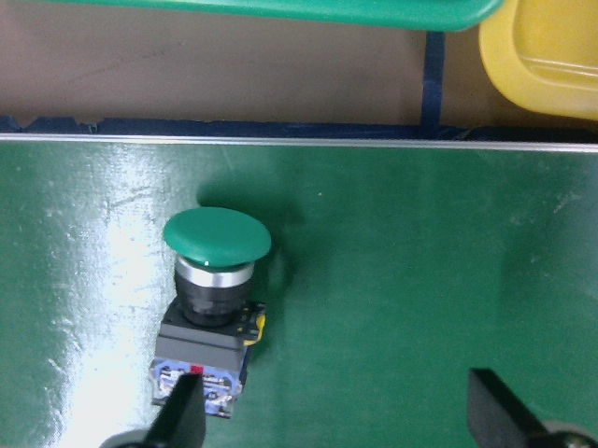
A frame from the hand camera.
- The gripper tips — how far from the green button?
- 5.6cm
